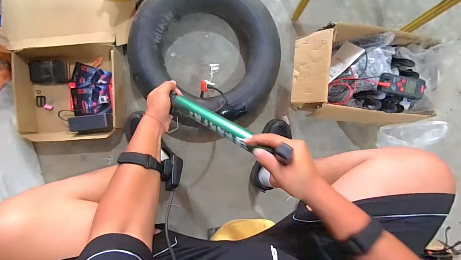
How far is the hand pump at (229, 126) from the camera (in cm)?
40.7
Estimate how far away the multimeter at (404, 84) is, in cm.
60.1
